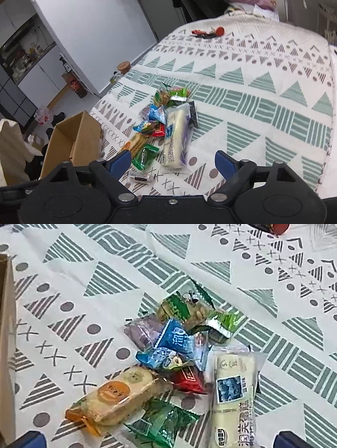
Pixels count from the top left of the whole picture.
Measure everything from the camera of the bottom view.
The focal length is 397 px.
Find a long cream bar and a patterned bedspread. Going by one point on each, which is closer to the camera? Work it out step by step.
Long cream bar: pixel (233, 402), depth ≈ 37.7 cm
Patterned bedspread: pixel (324, 317), depth ≈ 58.2 cm
Depths: 37.7 < 58.2
Closer to the camera: long cream bar
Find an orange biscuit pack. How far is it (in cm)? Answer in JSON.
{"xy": [117, 396], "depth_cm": 36.6}
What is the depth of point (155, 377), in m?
0.392
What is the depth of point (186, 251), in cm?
60.5
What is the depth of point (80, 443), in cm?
35.2
